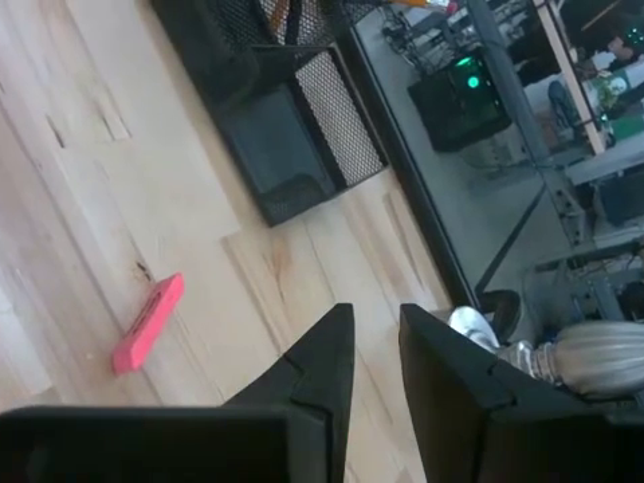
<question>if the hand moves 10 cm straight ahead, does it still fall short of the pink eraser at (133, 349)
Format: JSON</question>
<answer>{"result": false}</answer>
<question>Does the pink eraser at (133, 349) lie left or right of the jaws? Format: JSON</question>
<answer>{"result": "left"}</answer>
